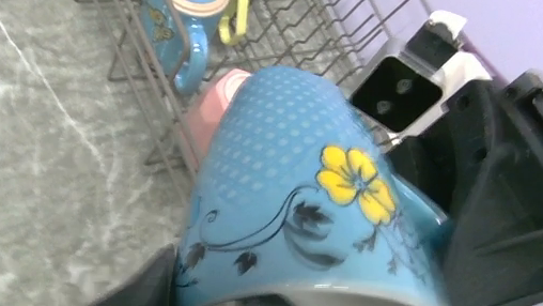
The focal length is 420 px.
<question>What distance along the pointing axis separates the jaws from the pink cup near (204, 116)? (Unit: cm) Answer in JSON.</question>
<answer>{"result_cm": 25.1}</answer>
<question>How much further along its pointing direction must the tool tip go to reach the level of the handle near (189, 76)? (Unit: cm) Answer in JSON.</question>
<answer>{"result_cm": 31.9}</answer>
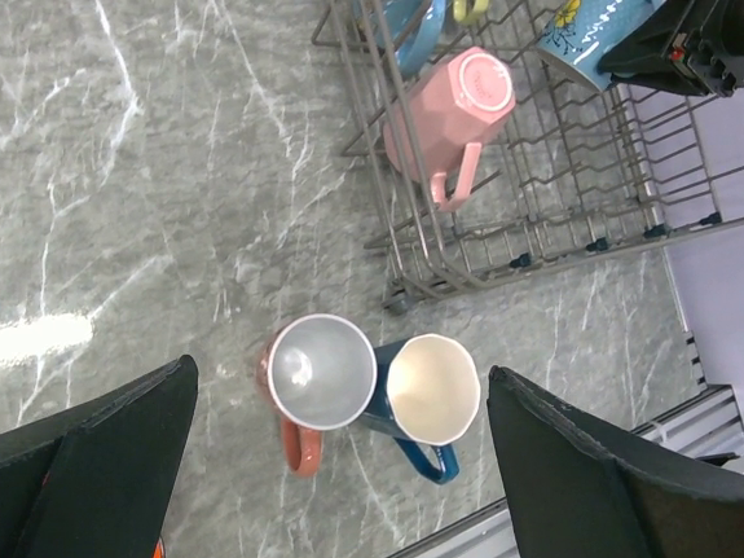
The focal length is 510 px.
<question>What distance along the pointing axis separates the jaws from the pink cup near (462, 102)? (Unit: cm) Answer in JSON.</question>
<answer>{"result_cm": 28.7}</answer>
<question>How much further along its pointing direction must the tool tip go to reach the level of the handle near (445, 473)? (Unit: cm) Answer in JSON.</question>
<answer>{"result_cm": 7.4}</answer>
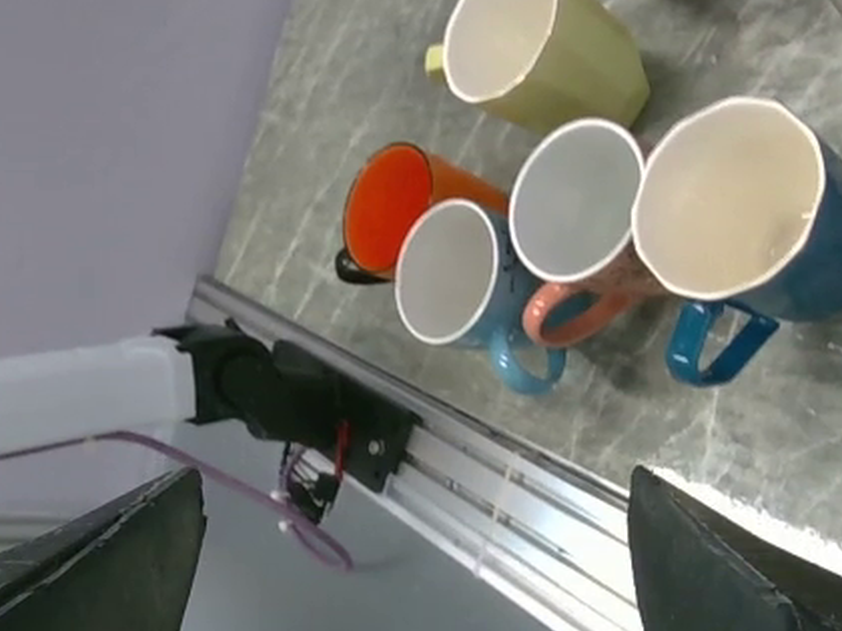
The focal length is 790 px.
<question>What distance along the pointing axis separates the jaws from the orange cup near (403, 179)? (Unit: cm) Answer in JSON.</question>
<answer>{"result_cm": 37.5}</answer>
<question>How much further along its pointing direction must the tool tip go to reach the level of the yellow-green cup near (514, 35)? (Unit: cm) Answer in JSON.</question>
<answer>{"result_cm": 36.8}</answer>
